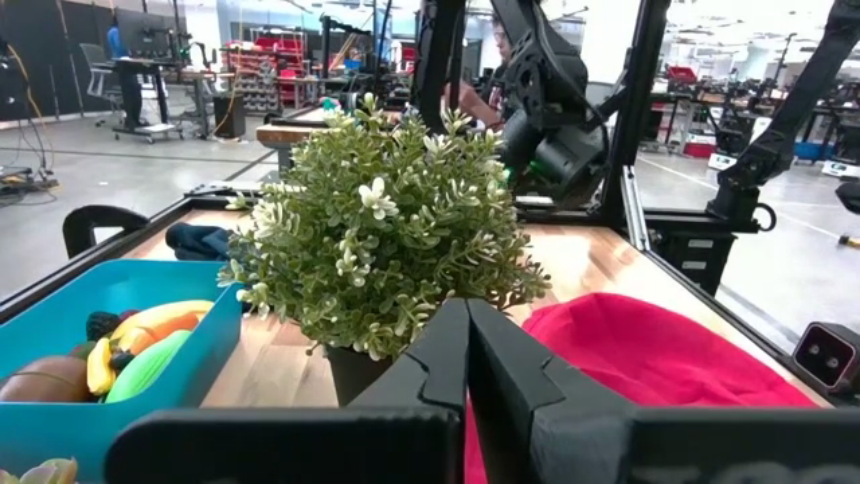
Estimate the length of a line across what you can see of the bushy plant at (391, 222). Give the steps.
Real span ≈ 15.3 cm
Endpoints: (243, 282), (504, 177)
Apparent span = sqrt((504 - 243)^2 + (282 - 177)^2) = 281 px
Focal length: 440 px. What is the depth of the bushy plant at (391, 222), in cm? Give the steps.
Distance from the camera = focal length * real span / apparent span = 440 * 15.3 / 281 = 24.0 cm
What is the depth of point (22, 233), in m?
2.778
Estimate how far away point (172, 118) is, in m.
4.998
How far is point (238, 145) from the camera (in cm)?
508.9
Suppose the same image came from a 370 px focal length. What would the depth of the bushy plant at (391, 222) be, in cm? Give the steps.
Distance from the camera = focal length * real span / apparent span = 370 * 15.3 / 281 = 20.1 cm
